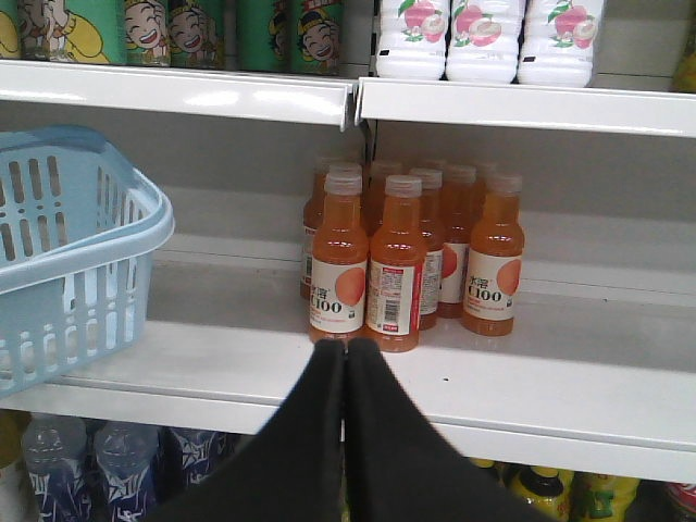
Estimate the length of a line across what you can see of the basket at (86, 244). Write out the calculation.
Real size ≈ 23.4 cm
Edge pixels: (86, 128), (86, 362)
Size in the image = 362 - 128 = 234 px
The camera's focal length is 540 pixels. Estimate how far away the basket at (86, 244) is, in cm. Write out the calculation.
Depth = focal length × real size / size in the image = 540 × 23.4 / 234 = 54.0 cm
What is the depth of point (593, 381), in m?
0.580
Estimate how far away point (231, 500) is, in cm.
6.1
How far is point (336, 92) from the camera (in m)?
0.416
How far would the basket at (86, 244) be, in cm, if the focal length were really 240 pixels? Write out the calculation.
Depth = focal length × real size / size in the image = 240 × 23.4 / 234 = 24.0 cm
